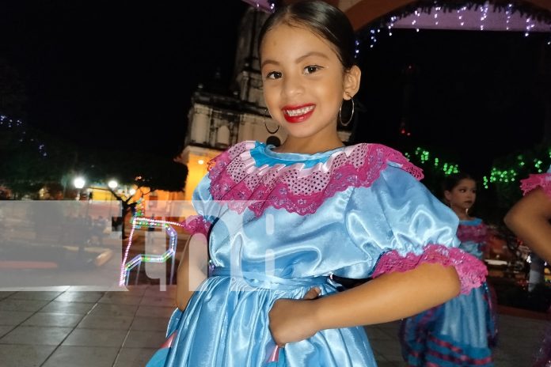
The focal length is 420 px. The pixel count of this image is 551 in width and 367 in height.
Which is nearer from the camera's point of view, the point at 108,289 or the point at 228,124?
the point at 108,289

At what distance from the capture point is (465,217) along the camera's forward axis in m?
4.67

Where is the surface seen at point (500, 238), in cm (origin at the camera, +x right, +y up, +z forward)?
(812, -198, 1506)

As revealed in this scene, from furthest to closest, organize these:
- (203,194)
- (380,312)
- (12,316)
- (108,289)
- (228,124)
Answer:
(228,124)
(108,289)
(12,316)
(203,194)
(380,312)

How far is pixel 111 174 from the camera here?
82.8ft

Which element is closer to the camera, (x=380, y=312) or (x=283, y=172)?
(x=380, y=312)

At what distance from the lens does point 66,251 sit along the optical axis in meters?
11.1

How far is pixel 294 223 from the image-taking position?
113 centimetres

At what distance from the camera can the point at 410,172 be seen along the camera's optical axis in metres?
1.19

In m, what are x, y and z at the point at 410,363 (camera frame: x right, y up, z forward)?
(1.20, -1.60, 3.71)

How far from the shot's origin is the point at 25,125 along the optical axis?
493 inches

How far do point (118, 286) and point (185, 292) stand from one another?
21.3 feet

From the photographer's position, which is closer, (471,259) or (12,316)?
(471,259)

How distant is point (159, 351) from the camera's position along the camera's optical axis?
1271mm

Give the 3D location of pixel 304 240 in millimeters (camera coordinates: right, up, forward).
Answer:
(75, -149, 1082)

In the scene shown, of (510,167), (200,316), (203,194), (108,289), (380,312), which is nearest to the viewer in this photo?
(380,312)

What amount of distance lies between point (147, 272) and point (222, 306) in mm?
9143

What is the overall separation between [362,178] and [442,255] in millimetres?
277

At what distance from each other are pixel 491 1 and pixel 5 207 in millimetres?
18462

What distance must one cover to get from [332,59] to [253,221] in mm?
540

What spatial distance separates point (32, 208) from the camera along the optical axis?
63.5 ft

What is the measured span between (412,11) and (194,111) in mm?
34456

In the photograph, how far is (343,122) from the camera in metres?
1.60
